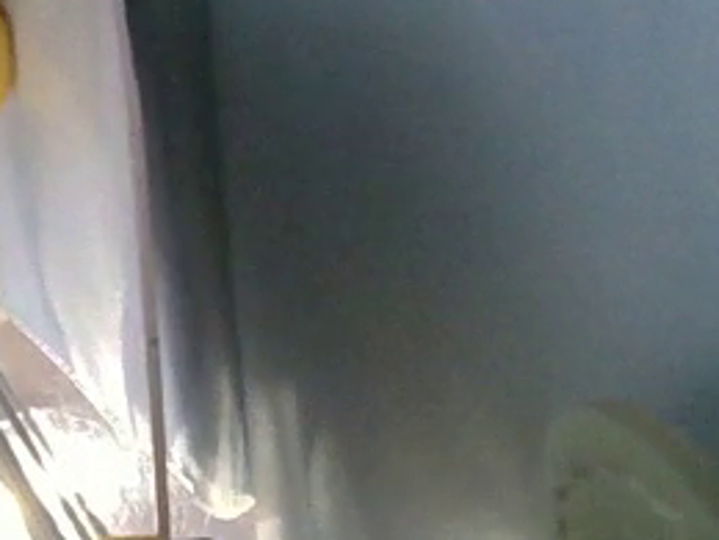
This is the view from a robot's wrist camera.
### Which lies at a shorter distance from the camera: the spot at pixel 463,405 or the spot at pixel 186,364?
spot at pixel 463,405

### From where this photo was taken, how far away is the spot at pixel 590,81, in inches?
2.7

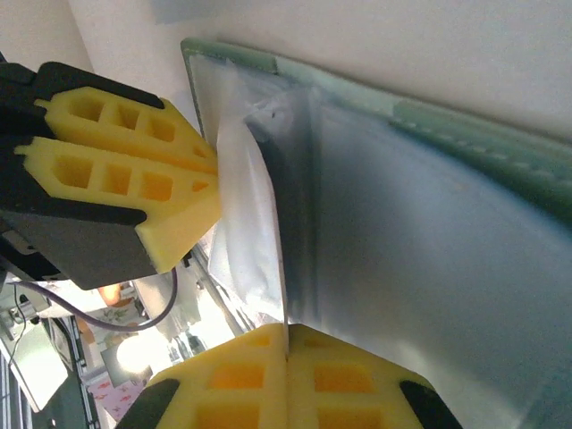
### Which lies at a shorter distance from the camera: the spot at pixel 82,200 or the spot at pixel 61,382?
spot at pixel 82,200

### From where this photo was taken, how far away is the spot at pixel 96,54, in inches?
18.1

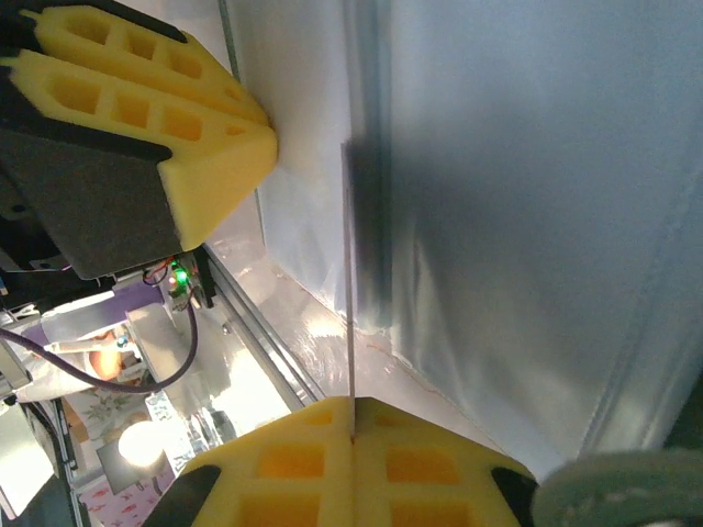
### Which lies at a shorter distance from the camera: the spot at pixel 559,93 or the spot at pixel 181,259?
spot at pixel 559,93

### From where this photo was taken, how far away is the spot at pixel 606,349, in inches?
2.9

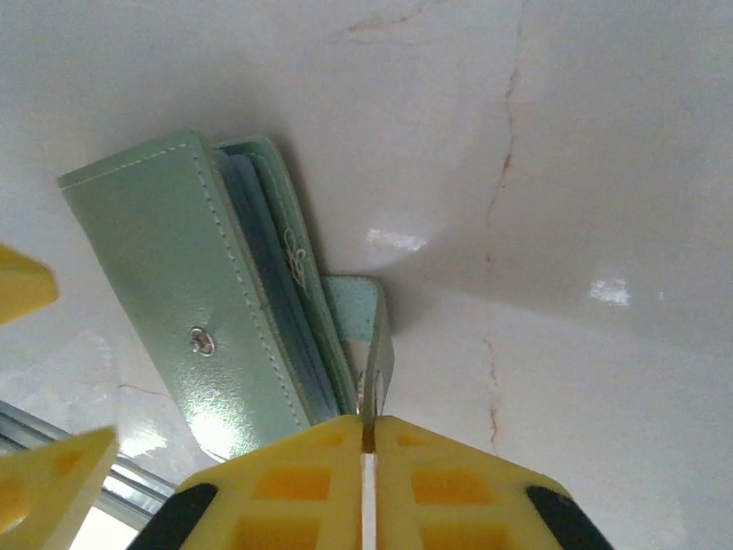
### Which lies at a shorter distance from the camera: the spot at pixel 65,340 or the spot at pixel 218,233?
spot at pixel 218,233

### From where this photo was taken, how far away is the spot at pixel 534,249, in inches?
4.0

